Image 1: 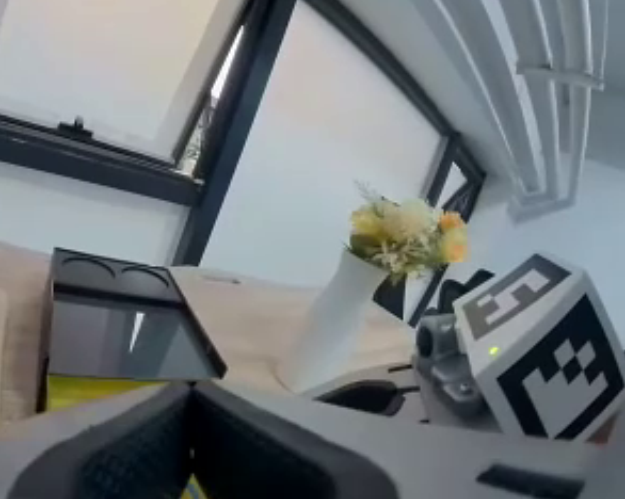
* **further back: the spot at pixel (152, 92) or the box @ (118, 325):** The spot at pixel (152, 92).
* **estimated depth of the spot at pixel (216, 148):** 100.5 centimeters.
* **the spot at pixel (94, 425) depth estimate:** 6.1 centimeters.
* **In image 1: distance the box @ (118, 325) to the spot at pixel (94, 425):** 33.6 centimeters.
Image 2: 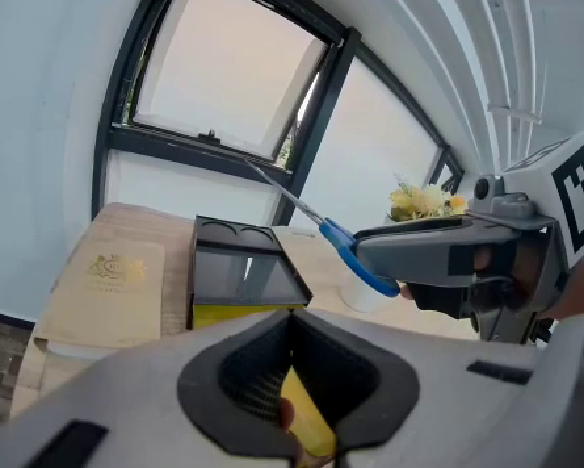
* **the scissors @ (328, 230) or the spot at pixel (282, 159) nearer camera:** The scissors @ (328, 230).
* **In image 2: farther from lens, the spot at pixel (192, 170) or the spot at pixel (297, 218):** The spot at pixel (297, 218).
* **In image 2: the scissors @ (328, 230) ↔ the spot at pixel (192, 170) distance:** 87.7 centimeters.
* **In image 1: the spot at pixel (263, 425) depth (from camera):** 7.6 centimeters.
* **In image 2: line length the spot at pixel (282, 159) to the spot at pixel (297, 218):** 37.4 centimeters.
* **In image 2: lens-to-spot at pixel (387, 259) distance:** 12.7 centimeters.
